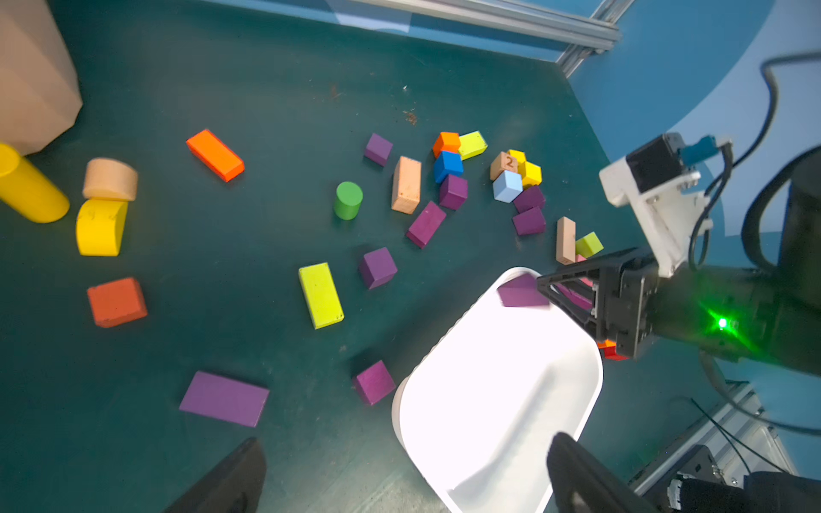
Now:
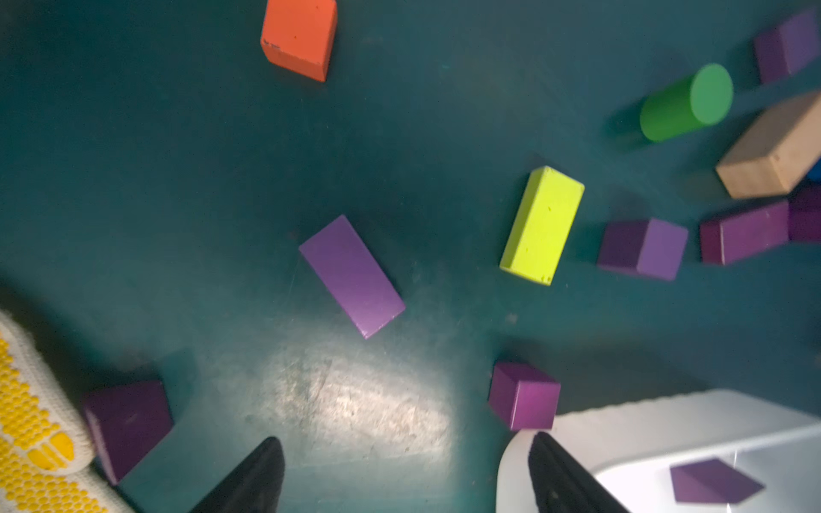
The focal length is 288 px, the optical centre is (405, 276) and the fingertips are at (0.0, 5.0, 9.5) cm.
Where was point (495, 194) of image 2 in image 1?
[286, 297]
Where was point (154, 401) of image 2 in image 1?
out of view
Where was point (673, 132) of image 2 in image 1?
[354, 212]
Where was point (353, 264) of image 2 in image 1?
[221, 392]
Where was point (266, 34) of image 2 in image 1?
[97, 318]
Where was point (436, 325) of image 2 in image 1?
[301, 386]
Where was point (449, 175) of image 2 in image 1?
[253, 306]
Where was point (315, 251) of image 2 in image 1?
[191, 403]
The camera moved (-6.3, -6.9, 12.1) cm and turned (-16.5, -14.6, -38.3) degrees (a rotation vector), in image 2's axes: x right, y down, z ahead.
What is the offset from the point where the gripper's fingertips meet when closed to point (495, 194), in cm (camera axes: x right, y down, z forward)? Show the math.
In image 1: (286, 297)
Lens distortion: small
With the camera's turn undone = (286, 297) rotated by (16.5, 14.6, 38.3) degrees = (396, 165)
Disparity in x = 396 − 495 = -99 px
Pixels from centre = 396 − 405 = -9 px
Depth = (focal length × move right − pixels from centre × move ahead) / disparity = (288 × (-6.3) − (-9) × 12.1) / (-99) = (-1814.4 − (-108.9)) / (-99) = -1705.5 / (-99) = 17.2 cm
Right of the camera ≈ 5.4 cm
Down from the camera ≈ -4.6 cm
Offset = (right, down, depth) − fingertips = (5.4, -4.6, 17.2) − (0.0, 5.0, 9.5) = (5.4, -9.6, 7.7) cm
Between the fingers? no
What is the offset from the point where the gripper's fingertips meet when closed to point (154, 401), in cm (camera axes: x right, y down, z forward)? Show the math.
In image 1: out of view, so can't triangulate
Depth by eye ≈ 15.3 cm
Right of the camera ≈ -13.4 cm
Down from the camera ≈ 6.2 cm
Offset = (right, down, depth) − fingertips = (-13.4, 6.2, 15.3) − (0.0, 5.0, 9.5) = (-13.4, 1.2, 5.8) cm
Between the fingers? no
